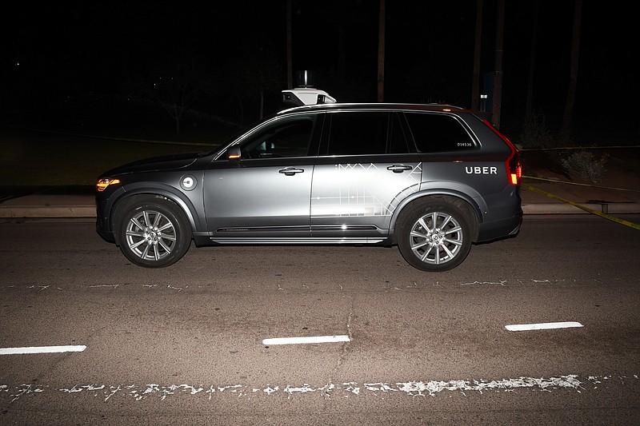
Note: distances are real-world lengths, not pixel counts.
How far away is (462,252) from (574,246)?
7.53 ft

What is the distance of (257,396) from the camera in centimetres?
400

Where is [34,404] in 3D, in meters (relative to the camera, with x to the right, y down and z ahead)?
(-1.86, 1.25, 3.89)

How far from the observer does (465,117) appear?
698 cm

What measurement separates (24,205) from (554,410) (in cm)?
978

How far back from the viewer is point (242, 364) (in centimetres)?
449

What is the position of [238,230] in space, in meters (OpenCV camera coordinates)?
(-0.95, 0.20, 6.93)

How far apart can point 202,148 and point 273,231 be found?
729 inches

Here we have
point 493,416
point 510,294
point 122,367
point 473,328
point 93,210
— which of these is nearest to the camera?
point 493,416

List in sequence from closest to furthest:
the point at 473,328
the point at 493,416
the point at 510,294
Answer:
the point at 493,416 → the point at 473,328 → the point at 510,294

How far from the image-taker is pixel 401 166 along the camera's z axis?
676 centimetres

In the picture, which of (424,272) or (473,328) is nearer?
(473,328)

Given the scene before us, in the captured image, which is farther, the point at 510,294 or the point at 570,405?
the point at 510,294

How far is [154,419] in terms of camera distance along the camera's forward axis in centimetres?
371

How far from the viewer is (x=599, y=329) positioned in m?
5.20

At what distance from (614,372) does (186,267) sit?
15.6 ft

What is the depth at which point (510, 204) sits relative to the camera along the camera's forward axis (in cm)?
690

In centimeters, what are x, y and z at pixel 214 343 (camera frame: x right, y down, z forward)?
(-87, 107, 491)

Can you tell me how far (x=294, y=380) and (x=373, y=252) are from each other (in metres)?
3.92

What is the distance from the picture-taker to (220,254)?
7.82 metres

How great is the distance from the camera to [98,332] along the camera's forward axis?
5141 mm

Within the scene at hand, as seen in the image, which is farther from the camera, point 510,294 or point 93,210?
point 93,210

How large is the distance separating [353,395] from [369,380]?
26cm
